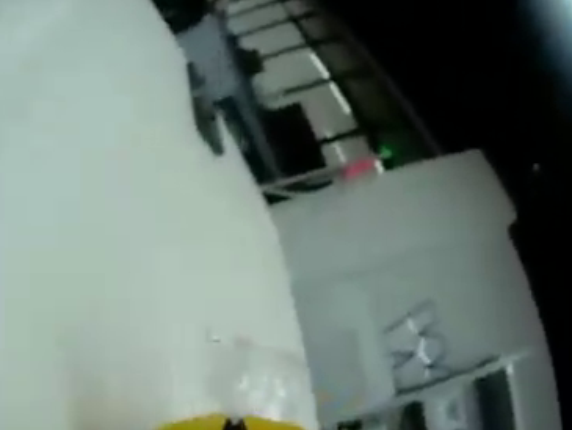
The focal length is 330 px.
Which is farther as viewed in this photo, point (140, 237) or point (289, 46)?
point (289, 46)

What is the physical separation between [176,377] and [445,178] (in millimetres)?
2986

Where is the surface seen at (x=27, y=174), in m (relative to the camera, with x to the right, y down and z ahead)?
(-0.110, -0.022, 0.112)

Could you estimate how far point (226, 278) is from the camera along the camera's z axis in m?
0.352

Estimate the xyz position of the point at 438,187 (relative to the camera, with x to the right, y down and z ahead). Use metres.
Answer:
(1.338, -0.272, 2.706)

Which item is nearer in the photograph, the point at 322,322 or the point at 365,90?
the point at 322,322

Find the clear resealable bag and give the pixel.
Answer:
(253, 382)

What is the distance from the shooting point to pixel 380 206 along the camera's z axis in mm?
2728

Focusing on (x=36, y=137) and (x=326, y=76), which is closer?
(x=36, y=137)

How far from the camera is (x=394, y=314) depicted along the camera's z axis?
93.87 inches

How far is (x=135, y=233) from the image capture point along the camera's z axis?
0.636 feet

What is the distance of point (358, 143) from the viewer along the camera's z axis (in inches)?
147.62

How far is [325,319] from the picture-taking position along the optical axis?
112.1cm

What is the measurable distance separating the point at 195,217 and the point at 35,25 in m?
0.229

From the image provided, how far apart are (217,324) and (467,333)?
256.4cm

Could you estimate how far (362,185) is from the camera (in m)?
2.815

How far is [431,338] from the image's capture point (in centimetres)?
225.3

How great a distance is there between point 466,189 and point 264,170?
1.782 metres
